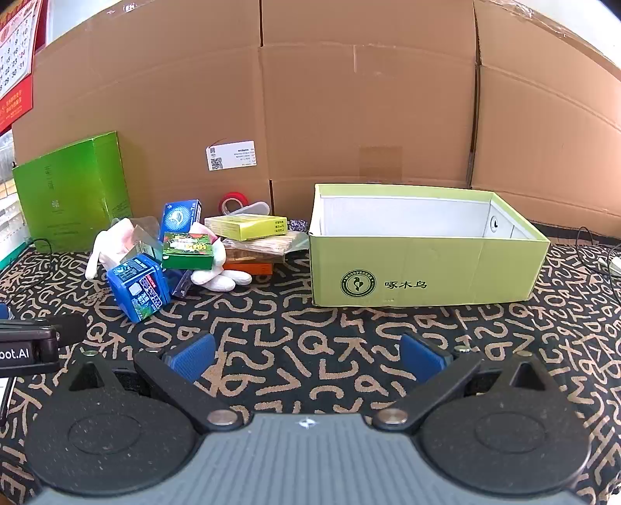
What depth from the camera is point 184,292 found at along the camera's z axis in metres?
0.323

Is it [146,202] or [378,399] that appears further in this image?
[146,202]

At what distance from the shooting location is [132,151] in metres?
0.411

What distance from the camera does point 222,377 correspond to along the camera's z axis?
0.226 m

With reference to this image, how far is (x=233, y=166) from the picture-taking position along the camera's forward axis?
0.429m

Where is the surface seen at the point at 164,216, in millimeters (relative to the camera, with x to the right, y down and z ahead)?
(-218, -68, 393)

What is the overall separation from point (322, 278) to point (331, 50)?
322mm

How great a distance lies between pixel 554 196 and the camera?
0.416m

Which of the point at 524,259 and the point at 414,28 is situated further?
the point at 414,28

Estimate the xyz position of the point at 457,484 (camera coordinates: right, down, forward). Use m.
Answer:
(0.025, 0.038, 0.033)

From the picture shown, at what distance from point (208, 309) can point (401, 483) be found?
0.299 metres

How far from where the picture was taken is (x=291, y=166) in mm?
429

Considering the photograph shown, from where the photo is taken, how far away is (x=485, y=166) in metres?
0.407

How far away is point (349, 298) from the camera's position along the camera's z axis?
11.75 inches

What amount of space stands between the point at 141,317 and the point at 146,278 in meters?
0.045

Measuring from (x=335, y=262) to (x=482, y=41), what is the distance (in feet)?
1.427

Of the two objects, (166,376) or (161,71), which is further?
(161,71)

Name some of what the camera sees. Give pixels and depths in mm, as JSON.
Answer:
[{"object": "small green box", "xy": [188, 250], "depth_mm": 310}, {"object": "red tape roll", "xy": [235, 202], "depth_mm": 452}, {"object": "empty light-green shoebox", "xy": [422, 272], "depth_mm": 275}, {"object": "blue cube-shaped tub", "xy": [138, 287], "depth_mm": 271}, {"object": "tall blue box", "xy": [180, 217], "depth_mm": 392}, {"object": "flat yellow box", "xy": [246, 227], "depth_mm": 317}]
